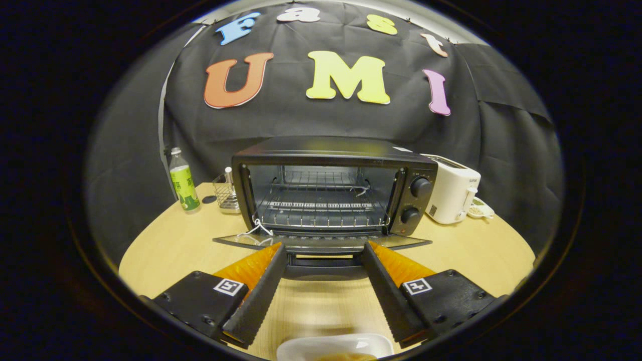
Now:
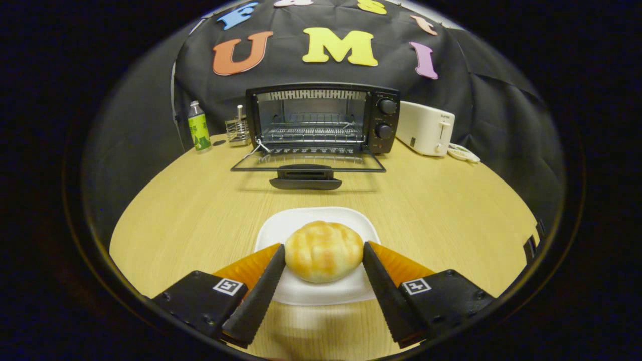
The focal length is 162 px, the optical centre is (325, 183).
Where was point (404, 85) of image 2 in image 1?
[417, 127]
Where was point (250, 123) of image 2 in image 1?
[241, 200]
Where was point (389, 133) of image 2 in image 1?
[417, 218]
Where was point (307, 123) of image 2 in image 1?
[314, 185]
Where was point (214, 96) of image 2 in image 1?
[205, 134]
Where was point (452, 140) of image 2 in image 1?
hidden
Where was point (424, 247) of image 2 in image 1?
out of view
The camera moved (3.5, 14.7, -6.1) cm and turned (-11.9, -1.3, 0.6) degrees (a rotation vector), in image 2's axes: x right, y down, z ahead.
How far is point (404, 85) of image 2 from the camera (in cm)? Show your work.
In image 1: (417, 127)
Lens distortion: too large to triangulate
Depth ≈ 58.8 cm
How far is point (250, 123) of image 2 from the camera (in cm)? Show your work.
In image 1: (241, 200)
Lens distortion: too large to triangulate
Depth ≈ 32.0 cm
